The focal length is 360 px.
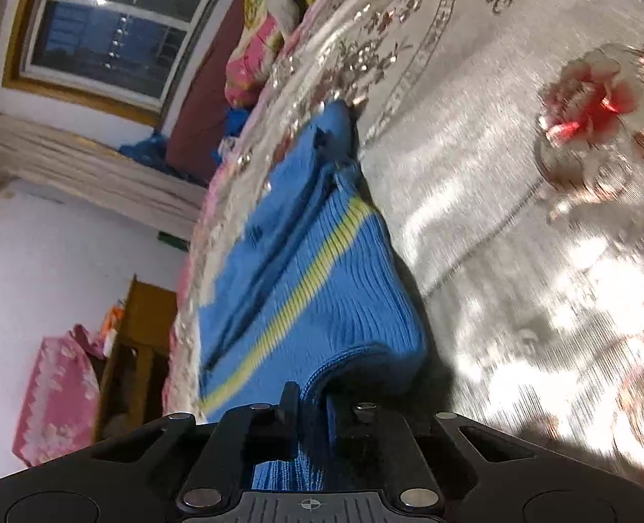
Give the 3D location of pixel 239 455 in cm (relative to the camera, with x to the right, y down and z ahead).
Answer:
(-1.7, 3.9, 6.6)

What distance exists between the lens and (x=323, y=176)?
0.945 feet

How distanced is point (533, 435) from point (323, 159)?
0.24 metres

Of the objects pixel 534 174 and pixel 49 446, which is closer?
pixel 534 174

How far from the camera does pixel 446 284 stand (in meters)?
0.17

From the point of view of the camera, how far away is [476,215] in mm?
169

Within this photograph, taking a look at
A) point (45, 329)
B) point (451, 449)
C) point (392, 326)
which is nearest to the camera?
point (451, 449)

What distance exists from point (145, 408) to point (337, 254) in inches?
54.69

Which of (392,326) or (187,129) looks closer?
(392,326)

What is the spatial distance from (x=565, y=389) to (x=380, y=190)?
179 mm

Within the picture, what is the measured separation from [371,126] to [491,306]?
0.21 meters

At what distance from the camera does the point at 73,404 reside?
140.1 centimetres

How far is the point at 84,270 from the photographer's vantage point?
208.6 cm

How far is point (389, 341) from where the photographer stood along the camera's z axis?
0.17m

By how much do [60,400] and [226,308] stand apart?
1.63 metres

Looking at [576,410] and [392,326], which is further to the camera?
[392,326]

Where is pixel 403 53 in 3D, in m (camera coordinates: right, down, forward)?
(0.076, -0.196, 0.302)

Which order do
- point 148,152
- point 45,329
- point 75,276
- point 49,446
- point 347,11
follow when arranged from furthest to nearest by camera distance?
point 148,152, point 75,276, point 45,329, point 49,446, point 347,11

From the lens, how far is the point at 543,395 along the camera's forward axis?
4.23 inches

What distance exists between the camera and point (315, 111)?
48.9cm

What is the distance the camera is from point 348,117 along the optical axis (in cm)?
34.3

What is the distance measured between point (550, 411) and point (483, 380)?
0.113 ft

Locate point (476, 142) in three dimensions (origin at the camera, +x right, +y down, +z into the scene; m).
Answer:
(0.083, -0.066, 0.181)
